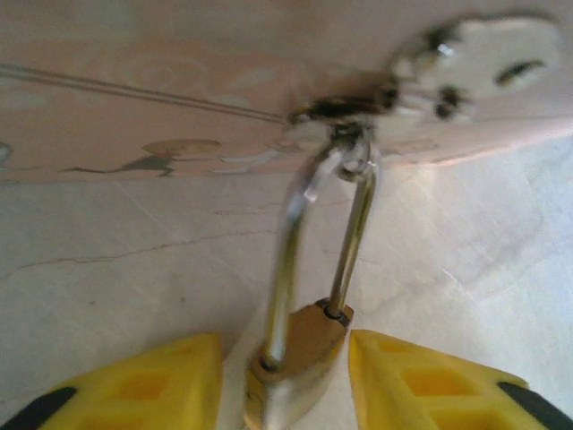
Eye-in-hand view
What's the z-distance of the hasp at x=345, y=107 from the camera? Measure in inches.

2.3 inches

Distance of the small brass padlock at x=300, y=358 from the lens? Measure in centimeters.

8.1 centimeters

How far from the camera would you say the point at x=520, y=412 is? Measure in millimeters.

55 millimeters

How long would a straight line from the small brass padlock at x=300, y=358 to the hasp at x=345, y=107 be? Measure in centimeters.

5.6 centimeters

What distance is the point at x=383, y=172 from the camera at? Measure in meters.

0.138 meters

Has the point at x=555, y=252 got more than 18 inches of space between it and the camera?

no

